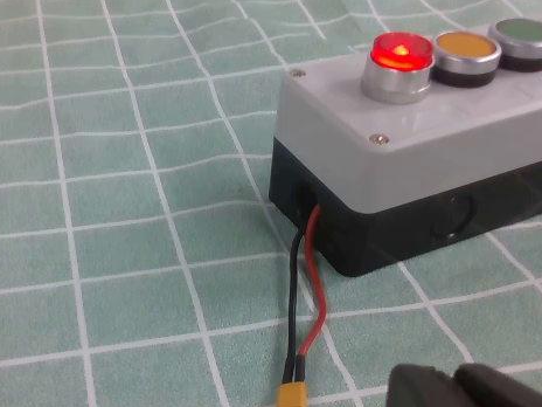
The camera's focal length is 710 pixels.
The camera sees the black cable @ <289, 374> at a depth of 26.3 cm.
